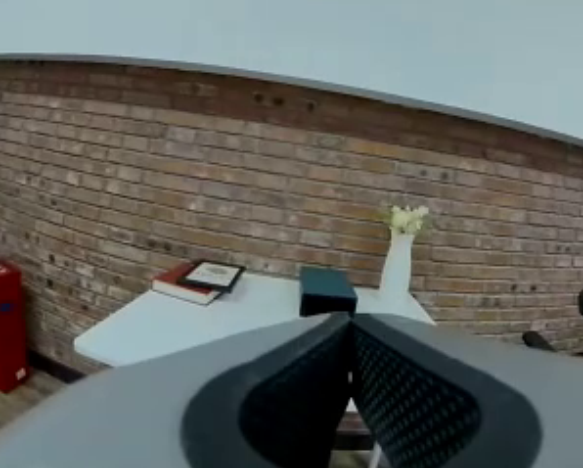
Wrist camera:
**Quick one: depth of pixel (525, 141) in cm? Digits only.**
93.4

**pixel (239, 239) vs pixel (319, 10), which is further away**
pixel (239, 239)

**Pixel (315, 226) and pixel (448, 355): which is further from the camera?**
pixel (315, 226)

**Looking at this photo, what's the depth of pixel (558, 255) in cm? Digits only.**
100.1

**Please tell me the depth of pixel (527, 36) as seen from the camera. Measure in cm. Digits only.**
71.9

